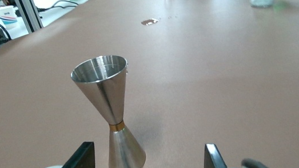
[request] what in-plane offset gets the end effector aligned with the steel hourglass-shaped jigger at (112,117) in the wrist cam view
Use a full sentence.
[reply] To center the steel hourglass-shaped jigger at (112,117) on the tool axis, the gripper moves 4cm left and 2cm up.
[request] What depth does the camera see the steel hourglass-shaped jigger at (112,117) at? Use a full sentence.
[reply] From the lens, the steel hourglass-shaped jigger at (112,117) is about 20cm away.
